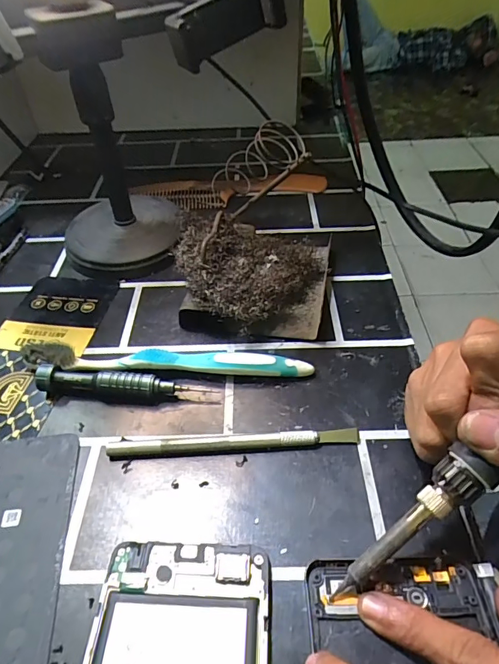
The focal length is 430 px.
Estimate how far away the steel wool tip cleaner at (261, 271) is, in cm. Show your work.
Edges: (175, 264), (328, 264)
Physical span across the view ≈ 11.1 cm
Apparent span = 328 - 175 = 153 px
Distance = focal length * physical span / apparent span = 430 * 11.1 / 153 = 31.2 cm
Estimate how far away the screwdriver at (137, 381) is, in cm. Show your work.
Edges: (34, 376), (217, 393)
Physical span across the view ≈ 11.5 cm
Apparent span = sqrt((217 - 34)^2 + (393 - 376)^2) = 184 px
Distance = focal length * physical span / apparent span = 430 * 11.5 / 184 = 26.9 cm
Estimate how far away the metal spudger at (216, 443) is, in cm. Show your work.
Edges: (105, 451), (359, 436)
Physical span across the view ≈ 14.3 cm
Apparent span = sqrt((359 - 105)^2 + (451 - 436)^2) = 254 px
Distance = focal length * physical span / apparent span = 430 * 14.3 / 254 = 24.2 cm
